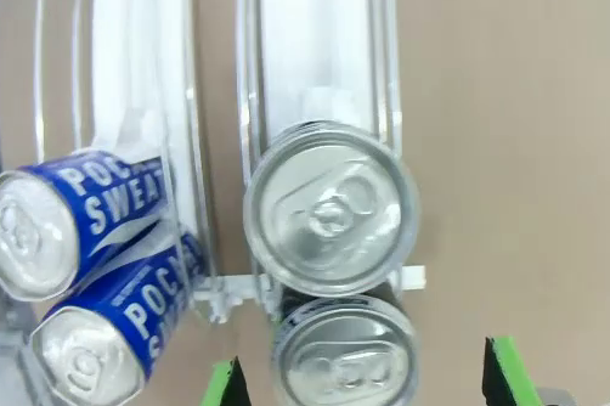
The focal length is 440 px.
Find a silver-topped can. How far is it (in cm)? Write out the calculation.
Position in the image: (332, 207)
Endpoints: (257, 170), (408, 254)
Size in the image = sqrt((408 - 257)^2 + (254 - 170)^2) = 173 px
Real size ≈ 5.4 cm
Distance from the camera = focal length * real size / size in the image = 440 * 5.4 / 173 = 13.7 cm
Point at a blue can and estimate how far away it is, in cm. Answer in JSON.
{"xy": [99, 342], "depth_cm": 14.8}
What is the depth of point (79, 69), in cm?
24.3
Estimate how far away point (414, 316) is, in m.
0.31
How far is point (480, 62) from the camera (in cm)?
27.0
